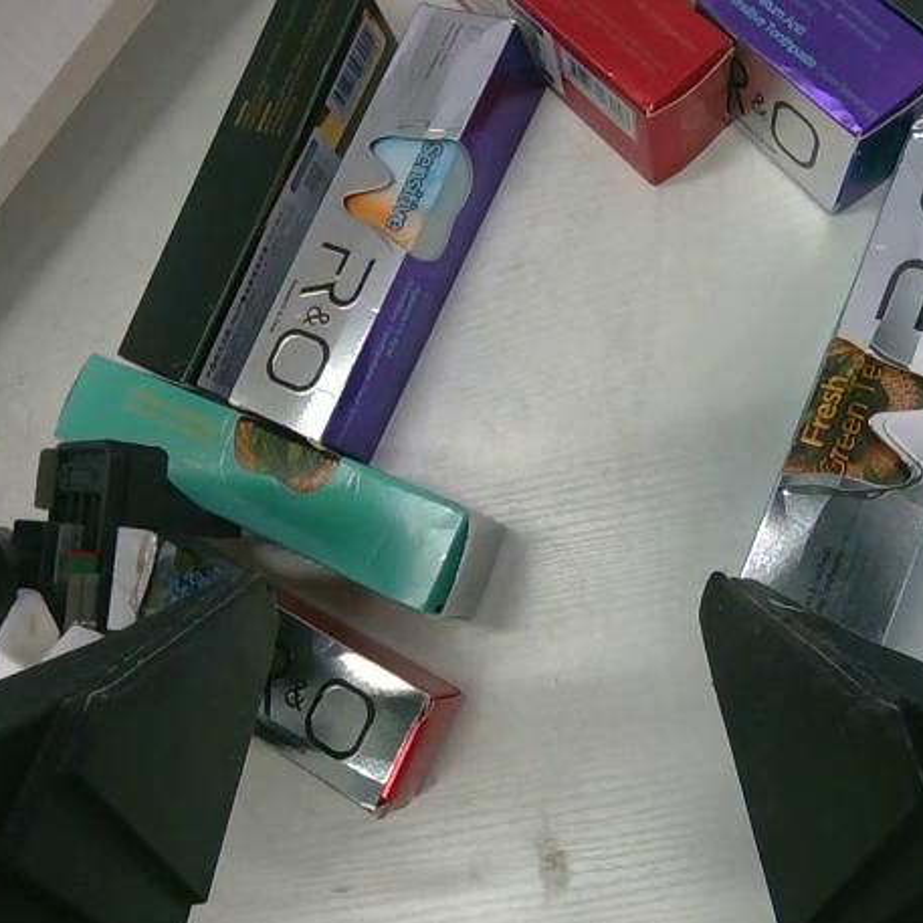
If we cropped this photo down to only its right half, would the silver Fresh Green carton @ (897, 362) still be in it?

yes

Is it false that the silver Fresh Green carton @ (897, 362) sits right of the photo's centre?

no

